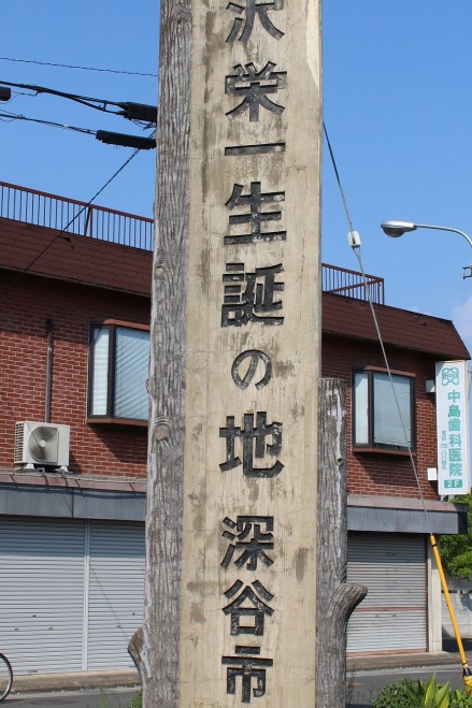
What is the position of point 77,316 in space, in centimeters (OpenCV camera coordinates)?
(-294, -70, 2176)

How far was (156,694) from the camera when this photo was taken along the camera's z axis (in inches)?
341

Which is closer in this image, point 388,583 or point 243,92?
point 243,92

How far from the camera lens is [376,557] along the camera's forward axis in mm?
26996

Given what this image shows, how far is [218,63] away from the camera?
9.48 metres

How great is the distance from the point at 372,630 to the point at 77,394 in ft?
31.7

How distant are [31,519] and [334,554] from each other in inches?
510

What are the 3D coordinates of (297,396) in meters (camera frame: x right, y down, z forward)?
(0.46, 0.32, 8.76)

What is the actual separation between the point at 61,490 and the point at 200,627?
40.7 feet

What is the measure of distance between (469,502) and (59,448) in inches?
962

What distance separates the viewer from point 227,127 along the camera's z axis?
30.7 feet

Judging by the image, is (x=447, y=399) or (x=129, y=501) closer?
(x=129, y=501)

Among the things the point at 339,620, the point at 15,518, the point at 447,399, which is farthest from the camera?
the point at 447,399

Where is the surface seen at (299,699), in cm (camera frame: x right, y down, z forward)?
(46, 249, 839)

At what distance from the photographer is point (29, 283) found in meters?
21.0

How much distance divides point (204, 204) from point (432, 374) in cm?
2056

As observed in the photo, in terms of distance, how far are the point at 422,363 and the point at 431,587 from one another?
547 cm

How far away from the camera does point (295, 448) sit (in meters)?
8.69

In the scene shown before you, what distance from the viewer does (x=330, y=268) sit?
91.8ft

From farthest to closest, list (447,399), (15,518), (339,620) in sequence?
(447,399)
(15,518)
(339,620)

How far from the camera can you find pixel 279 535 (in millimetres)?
8598

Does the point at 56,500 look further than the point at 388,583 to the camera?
No

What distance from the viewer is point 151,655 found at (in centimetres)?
878
